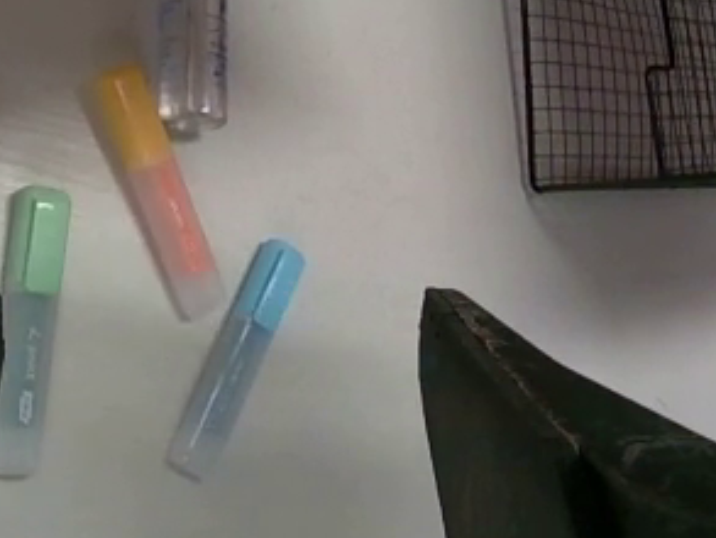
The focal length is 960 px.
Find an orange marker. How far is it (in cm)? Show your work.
Pixel: (164, 206)
Endpoints: (113, 72), (205, 314)
Size in pixels = sqrt((205 - 113)^2 + (314 - 72)^2) = 259 px
True size: about 11.9 cm
Depth = focal length * true size / size in pixels = 960 * 11.9 / 259 = 44.1 cm
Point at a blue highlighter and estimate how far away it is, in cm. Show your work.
Pixel: (277, 265)
Endpoints: (183, 472), (287, 246)
Size in pixels = sqrt((287 - 183)^2 + (472 - 246)^2) = 249 px
True size: about 11.6 cm
Depth = focal length * true size / size in pixels = 960 * 11.6 / 249 = 44.7 cm
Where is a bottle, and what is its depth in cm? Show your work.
Pixel: (186, 47)
Endpoints: (150, 29), (226, 29)
Size in pixels = 226 - 150 = 76 px
True size: about 3.5 cm
Depth = focal length * true size / size in pixels = 960 * 3.5 / 76 = 44.2 cm
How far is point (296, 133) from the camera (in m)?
0.49
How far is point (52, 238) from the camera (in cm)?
40.3
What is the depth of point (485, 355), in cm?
11.2
